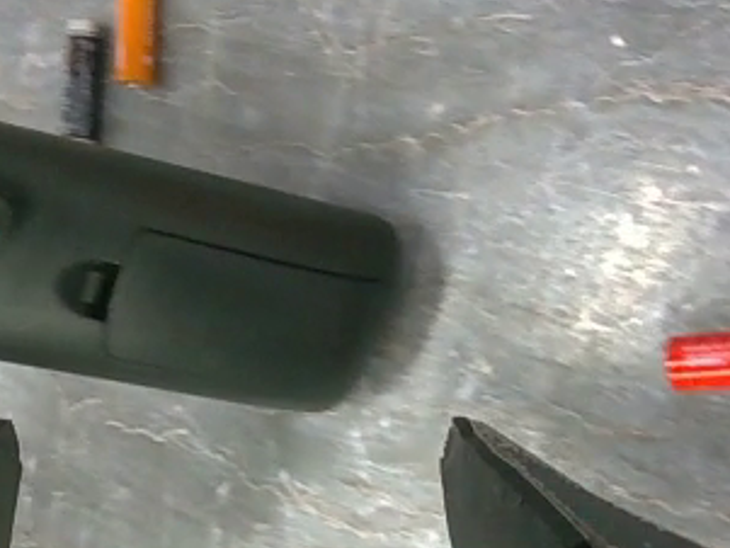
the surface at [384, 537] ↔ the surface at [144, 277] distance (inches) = 3.4
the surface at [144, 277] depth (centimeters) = 17.7
